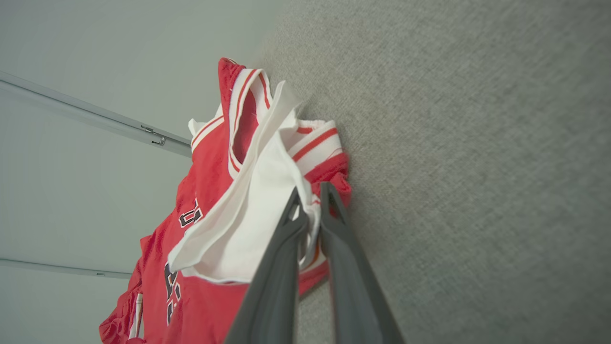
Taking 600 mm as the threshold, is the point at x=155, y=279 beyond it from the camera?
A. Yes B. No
B
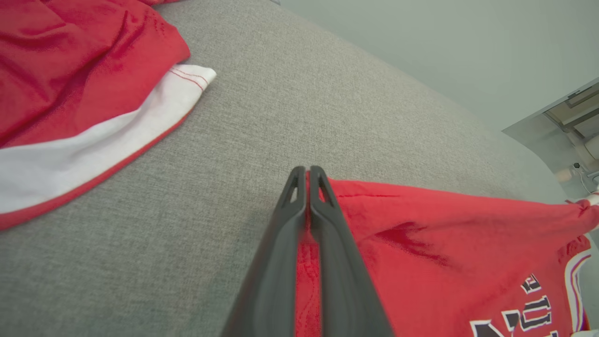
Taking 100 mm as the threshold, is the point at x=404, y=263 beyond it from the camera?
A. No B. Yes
B
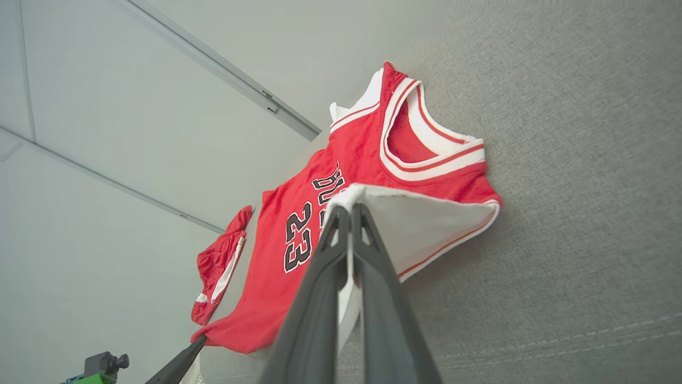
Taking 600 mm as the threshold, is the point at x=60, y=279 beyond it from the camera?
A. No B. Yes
B
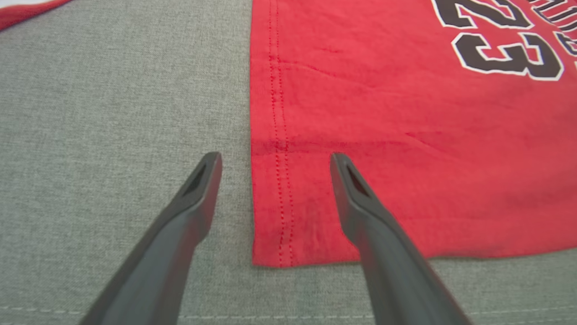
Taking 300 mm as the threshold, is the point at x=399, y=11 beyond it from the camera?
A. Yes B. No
B
